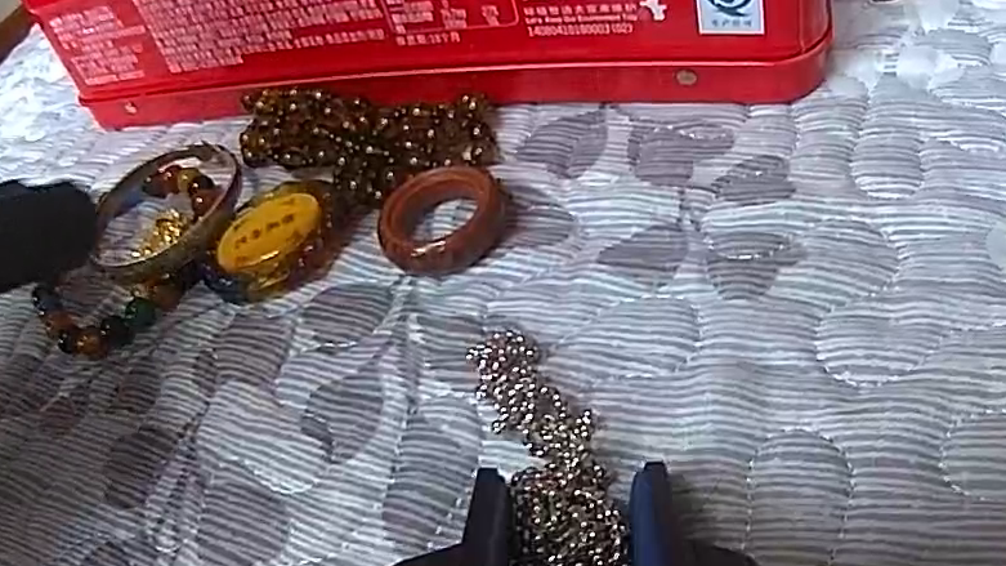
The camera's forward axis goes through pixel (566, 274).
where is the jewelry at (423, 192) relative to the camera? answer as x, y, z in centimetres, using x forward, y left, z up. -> (17.8, 3.3, 2.2)
